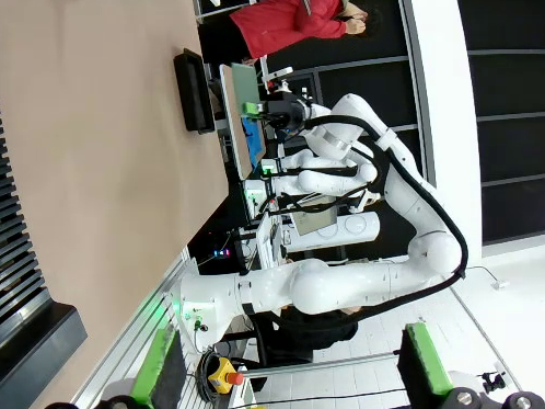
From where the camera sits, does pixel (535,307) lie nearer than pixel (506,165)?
Yes
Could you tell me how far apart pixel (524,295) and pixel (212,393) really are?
4.4 metres
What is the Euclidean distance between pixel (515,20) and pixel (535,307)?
3.7 metres
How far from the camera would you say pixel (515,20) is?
4.2 metres
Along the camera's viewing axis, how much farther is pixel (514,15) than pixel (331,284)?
3.3 metres
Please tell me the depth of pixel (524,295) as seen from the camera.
4.0 metres
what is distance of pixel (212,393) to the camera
1.0 metres
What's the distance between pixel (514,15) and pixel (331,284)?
5.3 metres
